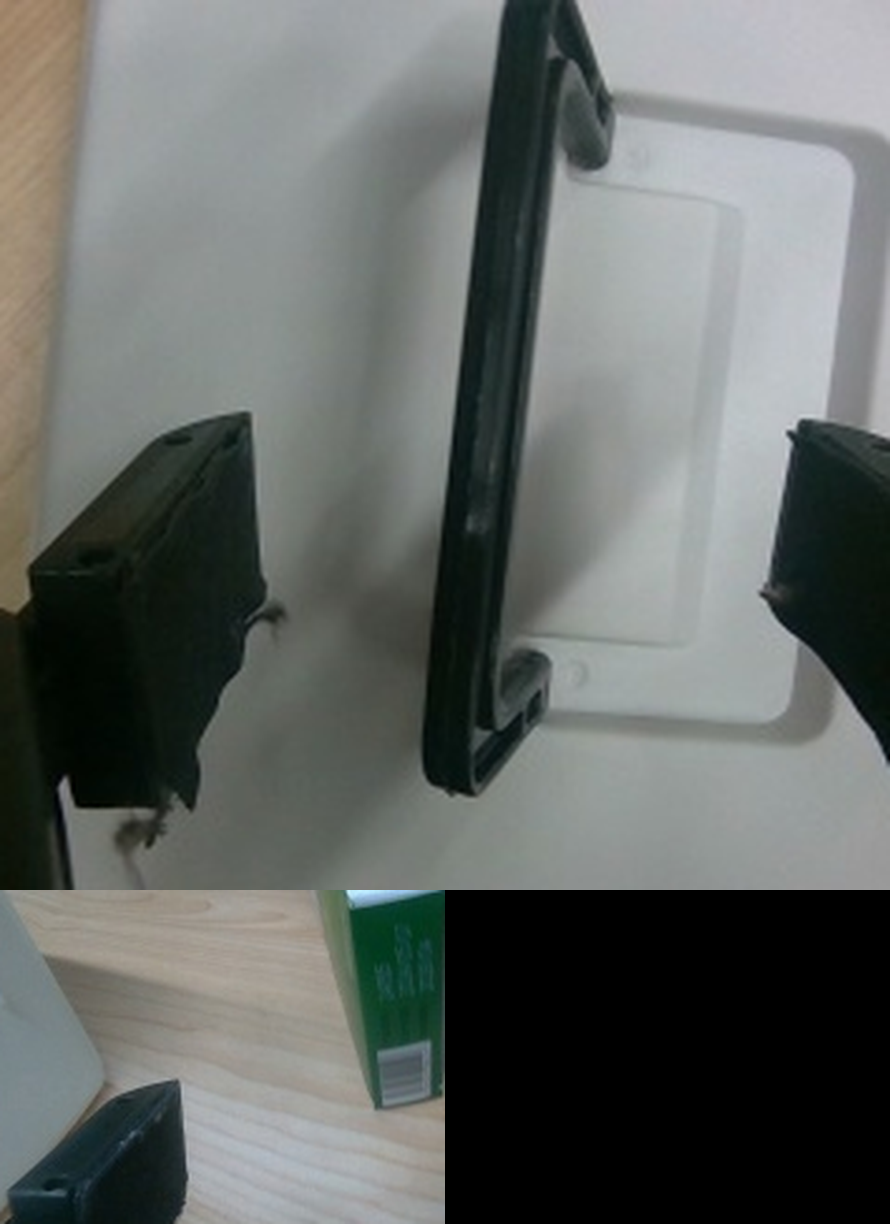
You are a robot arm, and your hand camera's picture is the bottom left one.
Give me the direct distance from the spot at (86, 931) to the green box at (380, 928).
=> 23.5 cm
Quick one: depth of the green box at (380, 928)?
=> 14.7 cm
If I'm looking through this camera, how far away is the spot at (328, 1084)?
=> 22.0 cm
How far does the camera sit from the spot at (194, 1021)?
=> 26.7 cm
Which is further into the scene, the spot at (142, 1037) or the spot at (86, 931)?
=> the spot at (86, 931)
